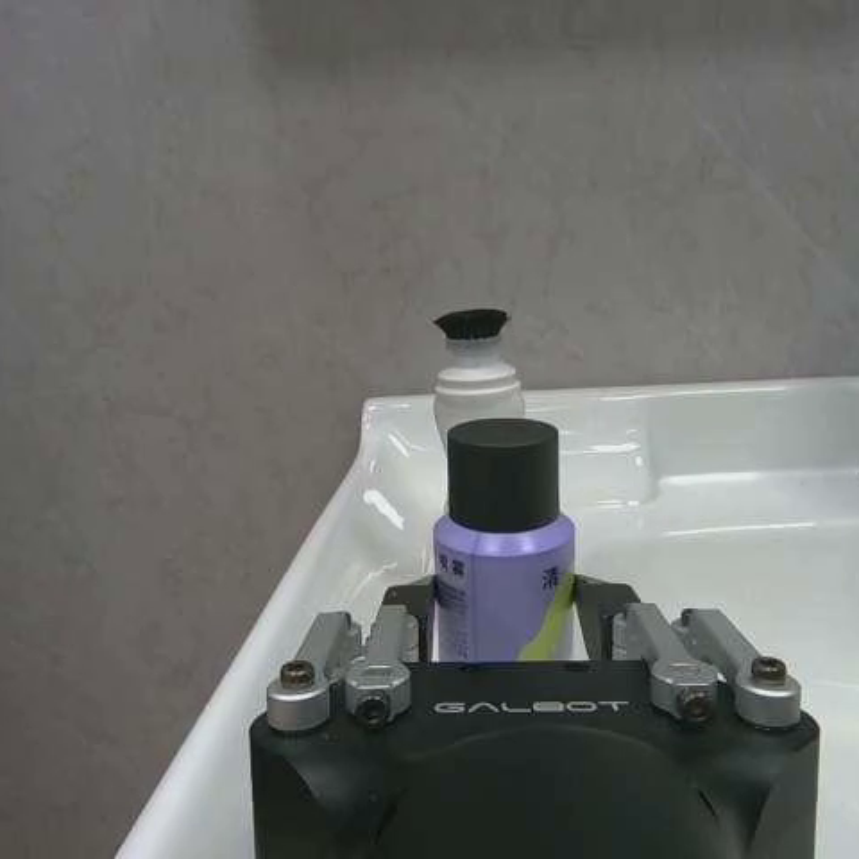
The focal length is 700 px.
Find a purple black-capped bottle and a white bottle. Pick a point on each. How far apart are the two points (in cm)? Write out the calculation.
Purple black-capped bottle: pixel (501, 546), depth ~ 20.0 cm
White bottle: pixel (476, 380), depth ~ 31.4 cm
Difference in the image plane ~ 5.7 cm
Depth difference = 31.4 - 20.0 = 11.4 cm
Total distance = sqrt(difference in the image plane**2 + depth difference**2) = sqrt(5.7**2 + 11.4**2) = 12.7 cm
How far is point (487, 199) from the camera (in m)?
0.517
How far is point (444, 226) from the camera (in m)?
0.522
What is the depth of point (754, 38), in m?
0.491
